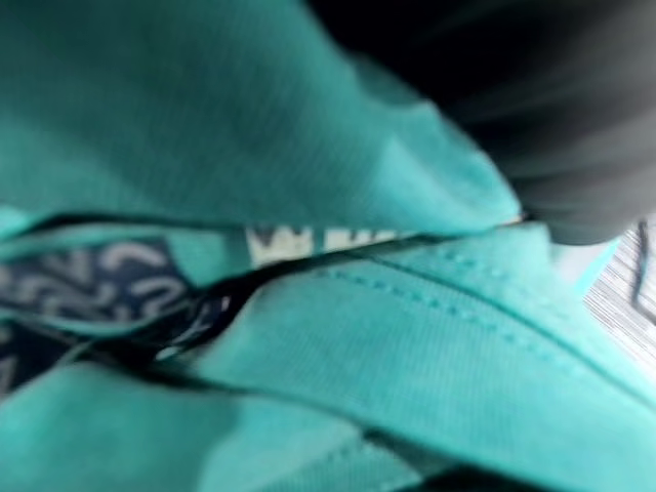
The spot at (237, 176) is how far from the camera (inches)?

1.7

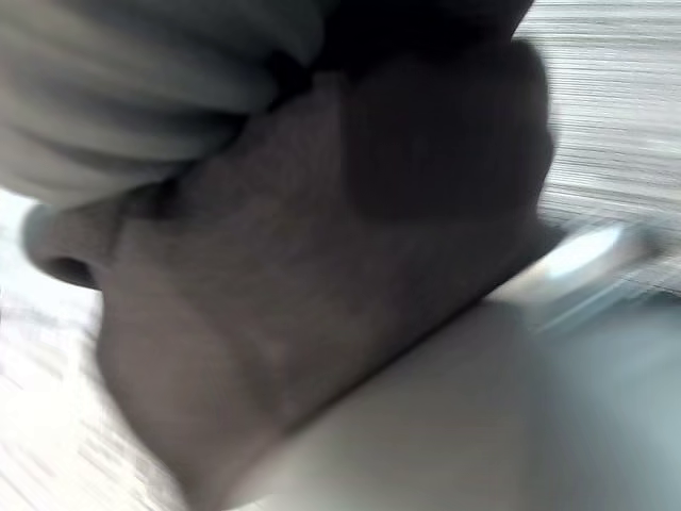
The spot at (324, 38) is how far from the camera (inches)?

2.6

